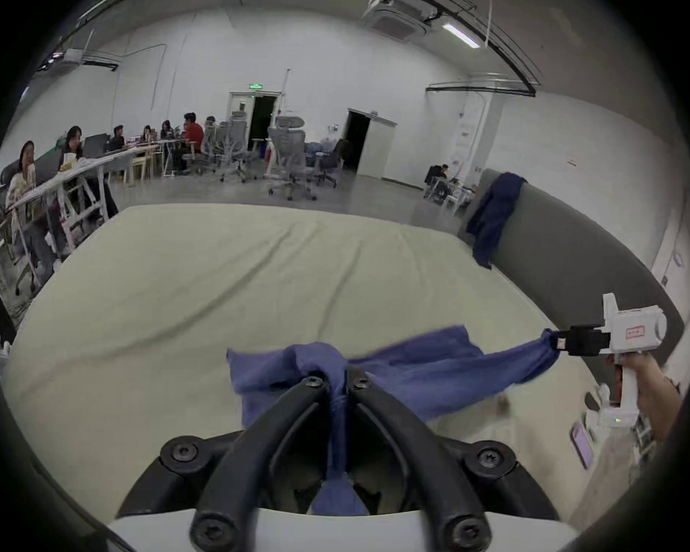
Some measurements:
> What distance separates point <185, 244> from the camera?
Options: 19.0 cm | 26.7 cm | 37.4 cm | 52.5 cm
52.5 cm
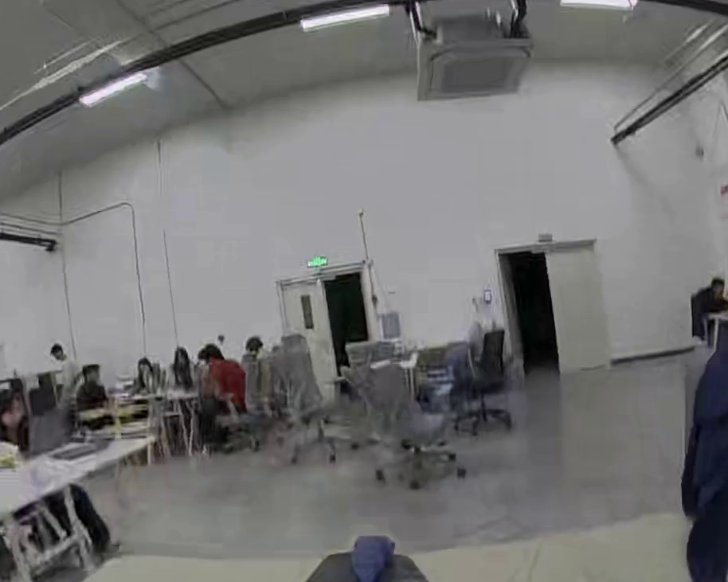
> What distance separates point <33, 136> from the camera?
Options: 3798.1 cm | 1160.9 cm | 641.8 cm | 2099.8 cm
641.8 cm
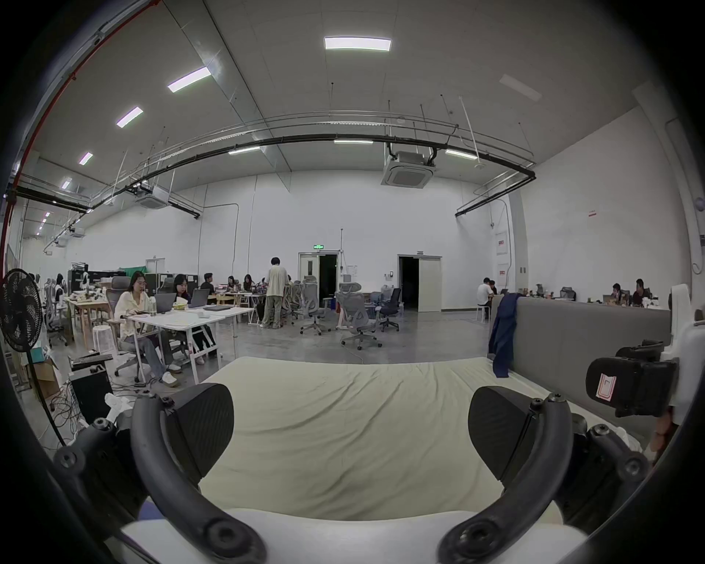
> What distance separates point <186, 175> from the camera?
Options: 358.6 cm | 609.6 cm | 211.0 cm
609.6 cm
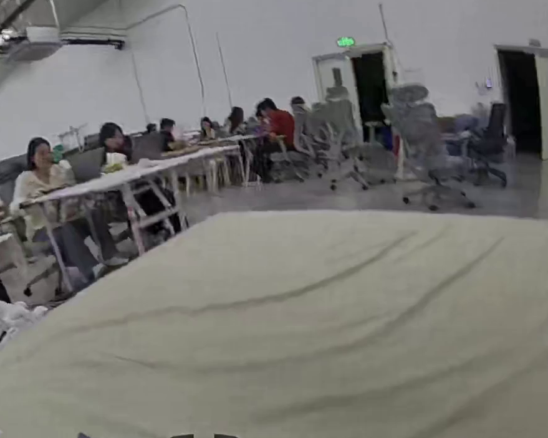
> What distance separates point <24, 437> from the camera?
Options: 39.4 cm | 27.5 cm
39.4 cm
